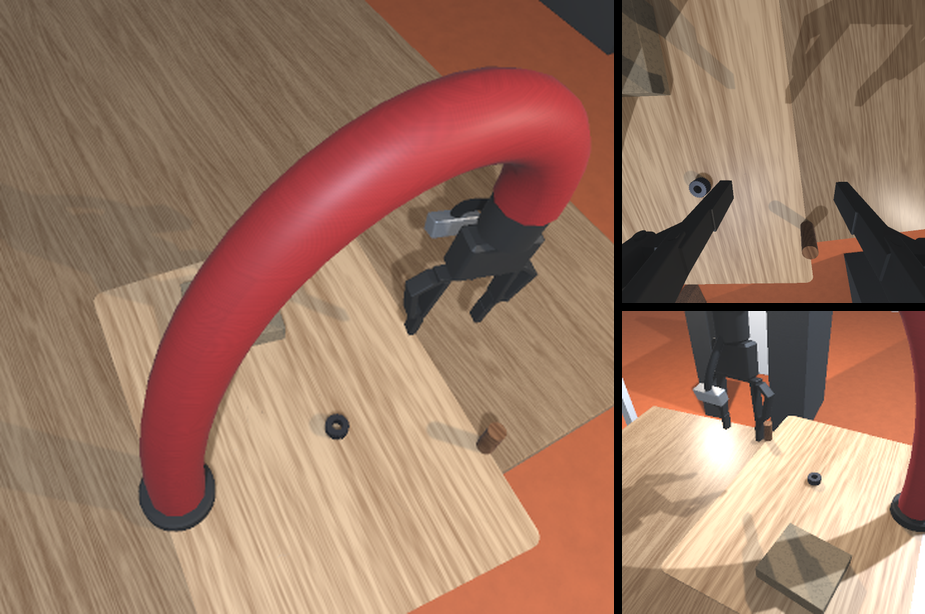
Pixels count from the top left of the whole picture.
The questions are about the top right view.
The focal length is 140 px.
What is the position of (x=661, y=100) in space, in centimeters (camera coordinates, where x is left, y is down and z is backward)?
(16.9, -7.8, -22.9)

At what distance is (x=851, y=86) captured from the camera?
0.188 metres

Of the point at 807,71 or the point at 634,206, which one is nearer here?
the point at 807,71

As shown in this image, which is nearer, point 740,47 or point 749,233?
point 740,47

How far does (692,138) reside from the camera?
0.781 feet

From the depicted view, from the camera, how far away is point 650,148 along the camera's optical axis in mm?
253

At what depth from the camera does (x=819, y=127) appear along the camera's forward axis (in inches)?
8.13

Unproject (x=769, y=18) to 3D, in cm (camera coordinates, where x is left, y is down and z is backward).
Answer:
(0.4, -16.8, -18.2)

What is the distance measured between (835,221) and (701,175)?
24.1 cm

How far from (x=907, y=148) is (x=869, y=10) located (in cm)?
18.4

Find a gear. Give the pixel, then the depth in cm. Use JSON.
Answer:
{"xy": [697, 189], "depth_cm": 25.2}

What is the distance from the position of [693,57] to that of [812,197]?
0.275m

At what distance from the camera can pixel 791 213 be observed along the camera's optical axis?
0.248m

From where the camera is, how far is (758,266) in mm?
287

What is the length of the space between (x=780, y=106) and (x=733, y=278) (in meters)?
0.355

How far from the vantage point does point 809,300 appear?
1.337 m

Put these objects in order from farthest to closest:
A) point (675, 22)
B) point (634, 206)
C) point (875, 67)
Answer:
point (634, 206) > point (675, 22) > point (875, 67)

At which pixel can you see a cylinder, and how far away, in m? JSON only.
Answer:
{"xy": [808, 240], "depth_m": 0.208}

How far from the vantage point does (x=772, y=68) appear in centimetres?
19.6
